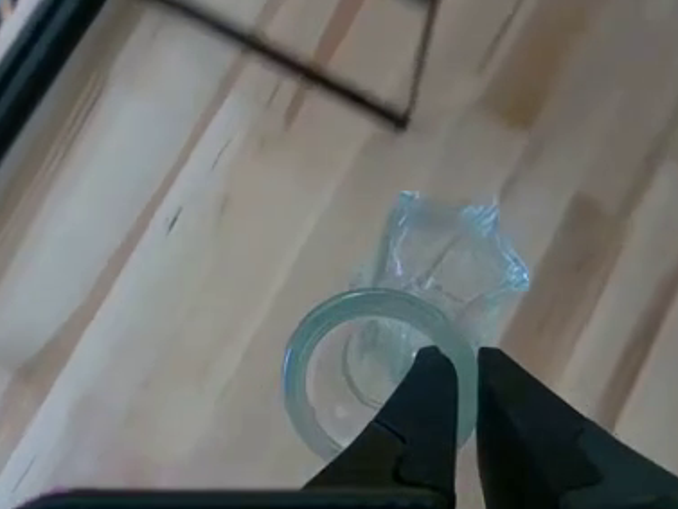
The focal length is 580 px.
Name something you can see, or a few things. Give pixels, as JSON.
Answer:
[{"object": "clear vase", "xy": [410, 313]}]

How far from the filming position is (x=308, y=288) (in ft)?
1.180

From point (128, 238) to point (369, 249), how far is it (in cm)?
14.5

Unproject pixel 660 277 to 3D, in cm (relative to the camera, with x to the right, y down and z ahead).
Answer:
(20.5, 1.5, 34.7)

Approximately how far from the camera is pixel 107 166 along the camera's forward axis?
14.81 inches

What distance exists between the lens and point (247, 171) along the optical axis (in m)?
0.372

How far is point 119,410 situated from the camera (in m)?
0.356

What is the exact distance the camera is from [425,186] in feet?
1.195

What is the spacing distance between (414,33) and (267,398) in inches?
9.76

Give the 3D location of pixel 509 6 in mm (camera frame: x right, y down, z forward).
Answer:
(113, -164, 377)

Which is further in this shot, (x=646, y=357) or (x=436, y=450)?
(x=646, y=357)

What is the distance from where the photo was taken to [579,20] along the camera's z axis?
1.226 feet

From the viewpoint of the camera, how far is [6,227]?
14.73 inches

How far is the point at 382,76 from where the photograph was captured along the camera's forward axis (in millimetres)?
375

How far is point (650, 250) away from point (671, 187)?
45 millimetres

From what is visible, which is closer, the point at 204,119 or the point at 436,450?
the point at 436,450

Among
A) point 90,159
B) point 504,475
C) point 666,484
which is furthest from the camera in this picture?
point 90,159

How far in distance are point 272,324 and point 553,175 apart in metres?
0.199
